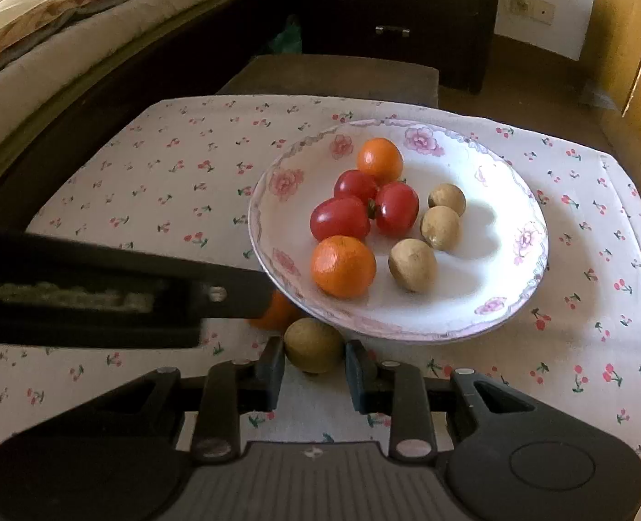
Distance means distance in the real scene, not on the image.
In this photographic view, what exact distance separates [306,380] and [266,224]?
0.092 metres

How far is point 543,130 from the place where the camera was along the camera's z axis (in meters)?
0.766

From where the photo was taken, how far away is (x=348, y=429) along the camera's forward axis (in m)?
0.153

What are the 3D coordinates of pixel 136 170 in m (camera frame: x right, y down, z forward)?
(-0.177, -0.087, 0.286)

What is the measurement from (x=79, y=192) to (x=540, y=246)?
0.387m

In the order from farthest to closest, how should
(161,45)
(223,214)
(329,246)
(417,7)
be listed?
(417,7)
(161,45)
(223,214)
(329,246)

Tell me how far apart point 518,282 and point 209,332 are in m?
0.177

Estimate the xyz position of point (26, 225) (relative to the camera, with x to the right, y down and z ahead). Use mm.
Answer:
(-300, -38, 250)

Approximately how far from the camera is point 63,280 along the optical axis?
0.050 metres

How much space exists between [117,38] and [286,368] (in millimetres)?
440

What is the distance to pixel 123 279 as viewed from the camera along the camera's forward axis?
2.44 inches

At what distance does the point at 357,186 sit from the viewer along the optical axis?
0.214 meters

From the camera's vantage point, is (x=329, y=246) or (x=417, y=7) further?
(x=417, y=7)

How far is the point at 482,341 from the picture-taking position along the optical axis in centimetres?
17.4

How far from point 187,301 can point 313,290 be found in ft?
0.355

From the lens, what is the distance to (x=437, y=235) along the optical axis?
19.2 cm

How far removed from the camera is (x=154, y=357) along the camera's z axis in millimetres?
179

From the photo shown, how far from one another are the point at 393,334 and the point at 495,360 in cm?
7.2

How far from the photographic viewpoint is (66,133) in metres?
0.280

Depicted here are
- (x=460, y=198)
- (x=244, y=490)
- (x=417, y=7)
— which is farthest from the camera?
(x=417, y=7)

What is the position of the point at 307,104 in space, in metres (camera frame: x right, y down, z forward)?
(-0.013, -0.163, 0.330)

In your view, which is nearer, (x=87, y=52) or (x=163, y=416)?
(x=163, y=416)

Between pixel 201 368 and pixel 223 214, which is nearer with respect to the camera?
pixel 201 368
